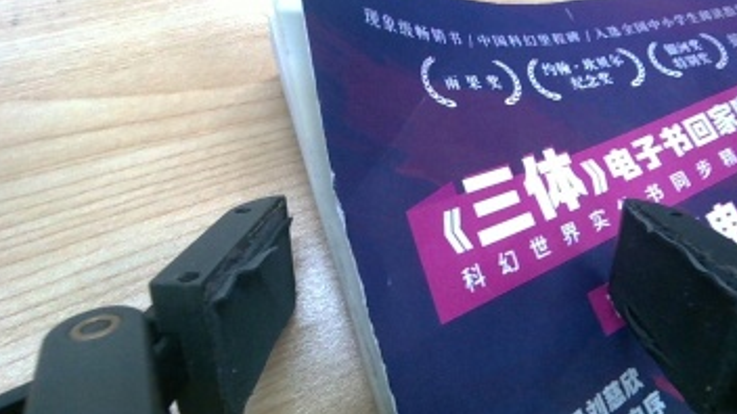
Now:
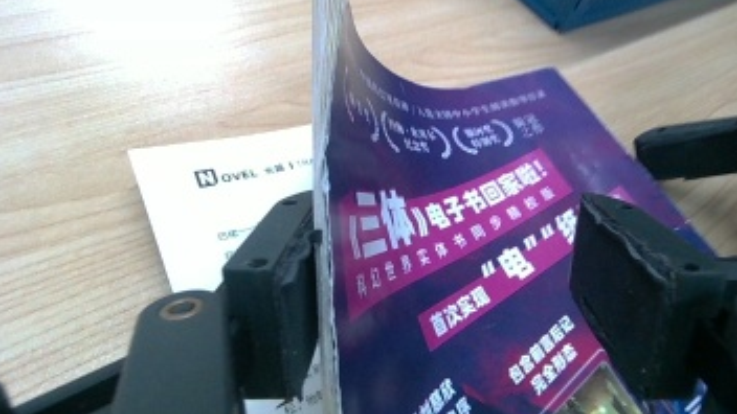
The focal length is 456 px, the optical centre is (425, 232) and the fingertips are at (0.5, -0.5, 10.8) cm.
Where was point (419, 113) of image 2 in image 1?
[598, 36]
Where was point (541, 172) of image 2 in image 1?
out of view
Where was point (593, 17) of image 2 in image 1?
out of view
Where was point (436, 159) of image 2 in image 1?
[623, 91]
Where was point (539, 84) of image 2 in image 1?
out of view
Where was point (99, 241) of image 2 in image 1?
[232, 139]
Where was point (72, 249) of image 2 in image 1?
[203, 146]
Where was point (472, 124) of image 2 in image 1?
[674, 38]
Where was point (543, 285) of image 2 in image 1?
out of view
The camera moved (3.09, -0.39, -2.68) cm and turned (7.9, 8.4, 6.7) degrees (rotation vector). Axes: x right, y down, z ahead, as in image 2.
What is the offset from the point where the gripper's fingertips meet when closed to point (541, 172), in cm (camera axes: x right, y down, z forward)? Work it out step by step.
In image 1: out of view, so can't triangulate
Depth by eye: about 18.0 cm
Right of the camera = (x - centre x) * depth / focal length = (541 - 425) * 18.0 / 456 = 4.6 cm
Down from the camera = (y - centre y) * depth / focal length = (172 - 232) * 18.0 / 456 = -2.4 cm
Offset = (right, down, depth) - fingertips = (4.6, -2.4, 18.0) - (0.5, -0.5, 10.8) = (4.1, -1.9, 7.2) cm
Between the fingers? no
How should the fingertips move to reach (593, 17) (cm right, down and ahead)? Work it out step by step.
In image 1: out of view, so can't triangulate
Depth by eye: about 26.3 cm
Right of the camera = (x - centre x) * depth / focal length = (593 - 425) * 26.3 / 456 = 9.7 cm
Down from the camera = (y - centre y) * depth / focal length = (17 - 232) * 26.3 / 456 = -12.4 cm
Offset = (right, down, depth) - fingertips = (9.7, -12.4, 26.3) - (0.5, -0.5, 10.8) = (9.2, -11.9, 15.5) cm
Between the fingers? no
